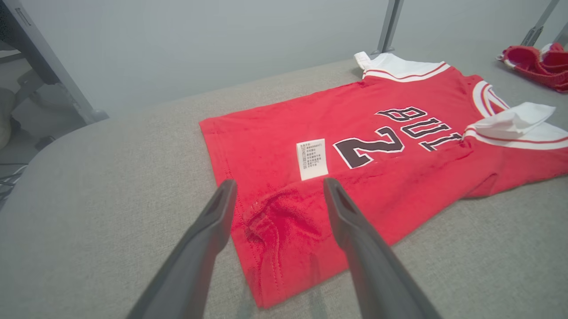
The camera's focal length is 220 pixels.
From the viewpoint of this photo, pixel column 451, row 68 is 14.1 in away.
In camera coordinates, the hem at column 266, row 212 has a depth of 7.0 in.
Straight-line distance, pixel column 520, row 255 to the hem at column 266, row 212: 9.0 in.
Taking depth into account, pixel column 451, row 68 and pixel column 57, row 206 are 23.1 in apart.
